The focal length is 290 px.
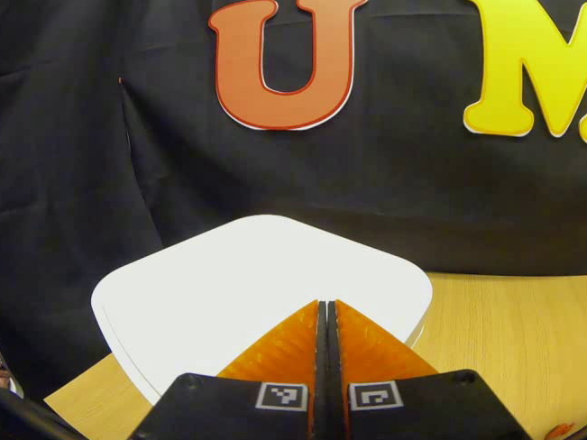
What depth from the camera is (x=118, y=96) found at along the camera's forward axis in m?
0.550

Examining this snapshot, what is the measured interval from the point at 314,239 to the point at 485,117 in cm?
30.8

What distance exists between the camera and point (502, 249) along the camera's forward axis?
1.362 feet

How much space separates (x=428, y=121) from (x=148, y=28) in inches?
25.45

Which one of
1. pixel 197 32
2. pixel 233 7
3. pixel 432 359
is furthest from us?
pixel 197 32

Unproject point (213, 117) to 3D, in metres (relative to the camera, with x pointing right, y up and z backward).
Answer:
(-0.161, 0.218, -0.510)

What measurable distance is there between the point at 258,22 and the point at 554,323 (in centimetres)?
80.9

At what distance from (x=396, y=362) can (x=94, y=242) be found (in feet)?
2.559

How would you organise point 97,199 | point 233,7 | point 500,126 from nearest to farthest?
1. point 500,126
2. point 233,7
3. point 97,199

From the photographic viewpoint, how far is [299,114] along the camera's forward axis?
1.440 ft

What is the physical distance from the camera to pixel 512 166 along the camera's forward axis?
32.5 cm

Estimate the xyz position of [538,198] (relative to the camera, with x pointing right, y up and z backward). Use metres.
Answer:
(0.378, 0.024, -0.329)

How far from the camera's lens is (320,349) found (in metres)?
0.104

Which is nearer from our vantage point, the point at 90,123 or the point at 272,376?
the point at 272,376

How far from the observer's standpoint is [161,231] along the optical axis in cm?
72.2

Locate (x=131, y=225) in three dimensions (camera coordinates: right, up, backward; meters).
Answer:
(-0.432, -0.030, -0.681)

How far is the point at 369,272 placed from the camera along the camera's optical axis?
208mm

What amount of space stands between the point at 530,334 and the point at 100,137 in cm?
99.2

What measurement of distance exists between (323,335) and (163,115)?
610 millimetres

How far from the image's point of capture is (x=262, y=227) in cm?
28.0

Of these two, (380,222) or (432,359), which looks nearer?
(432,359)

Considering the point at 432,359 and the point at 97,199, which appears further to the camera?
the point at 97,199

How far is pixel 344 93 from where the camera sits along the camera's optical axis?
0.393 meters
